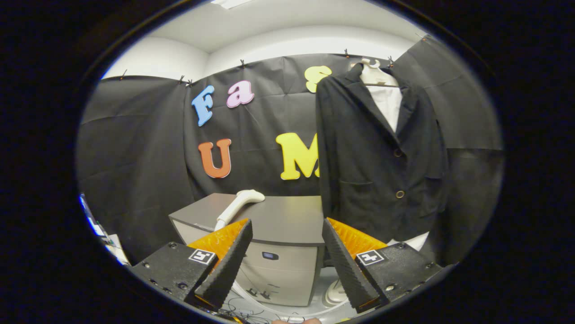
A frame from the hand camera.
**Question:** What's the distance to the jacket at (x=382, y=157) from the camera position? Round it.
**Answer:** about 32 cm

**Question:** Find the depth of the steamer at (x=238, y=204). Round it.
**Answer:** about 43 cm

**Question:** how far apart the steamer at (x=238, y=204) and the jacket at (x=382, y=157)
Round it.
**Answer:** about 45 cm

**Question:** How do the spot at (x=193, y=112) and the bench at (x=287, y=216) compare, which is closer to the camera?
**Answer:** the bench at (x=287, y=216)

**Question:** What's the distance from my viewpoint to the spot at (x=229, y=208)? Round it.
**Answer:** about 39 cm

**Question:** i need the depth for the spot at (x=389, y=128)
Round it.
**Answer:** about 29 cm

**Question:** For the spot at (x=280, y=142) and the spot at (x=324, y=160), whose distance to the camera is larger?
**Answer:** the spot at (x=280, y=142)

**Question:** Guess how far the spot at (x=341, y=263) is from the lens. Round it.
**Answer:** about 8 cm

